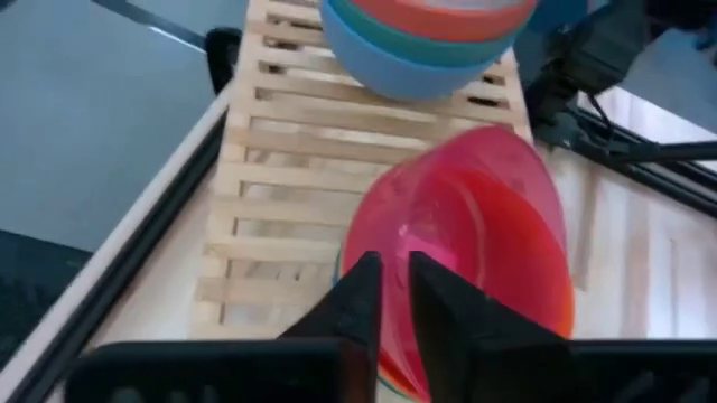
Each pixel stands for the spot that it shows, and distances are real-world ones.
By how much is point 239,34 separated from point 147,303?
0.324 m

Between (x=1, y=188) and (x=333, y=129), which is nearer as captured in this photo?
(x=333, y=129)

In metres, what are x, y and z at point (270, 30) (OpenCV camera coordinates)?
(-0.077, -0.146, 0.301)

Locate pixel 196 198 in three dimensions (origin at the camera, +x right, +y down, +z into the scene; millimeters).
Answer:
(-197, -8, 429)

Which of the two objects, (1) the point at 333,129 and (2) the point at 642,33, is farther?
(2) the point at 642,33

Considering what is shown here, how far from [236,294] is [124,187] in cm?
121.4

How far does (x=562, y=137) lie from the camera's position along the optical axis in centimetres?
54.7

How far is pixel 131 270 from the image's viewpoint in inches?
14.81

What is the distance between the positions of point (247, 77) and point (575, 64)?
0.383 metres

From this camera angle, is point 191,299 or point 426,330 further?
point 191,299

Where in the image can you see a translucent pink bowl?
[471,224]

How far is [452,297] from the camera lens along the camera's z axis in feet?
0.243

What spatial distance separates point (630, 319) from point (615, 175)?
0.236m

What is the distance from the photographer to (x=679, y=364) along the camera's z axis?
0.115ft

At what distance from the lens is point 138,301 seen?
37.4 cm

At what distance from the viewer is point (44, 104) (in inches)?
49.38

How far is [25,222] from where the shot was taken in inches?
42.90

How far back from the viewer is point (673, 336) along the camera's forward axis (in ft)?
1.610
